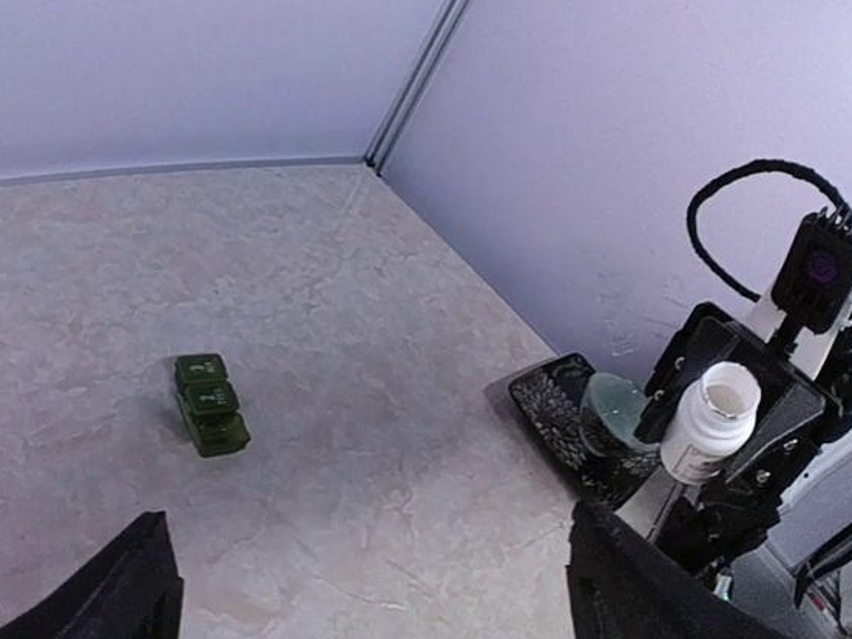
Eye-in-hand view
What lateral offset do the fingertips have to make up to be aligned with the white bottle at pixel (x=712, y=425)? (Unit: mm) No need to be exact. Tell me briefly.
125 mm right, approximately.
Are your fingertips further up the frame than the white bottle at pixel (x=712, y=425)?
No.
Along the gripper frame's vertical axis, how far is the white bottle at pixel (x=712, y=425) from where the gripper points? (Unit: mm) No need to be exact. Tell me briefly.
You'd move 36 mm down.
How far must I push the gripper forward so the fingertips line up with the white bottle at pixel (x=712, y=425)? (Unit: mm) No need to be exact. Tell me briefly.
About 61 mm, forward only.
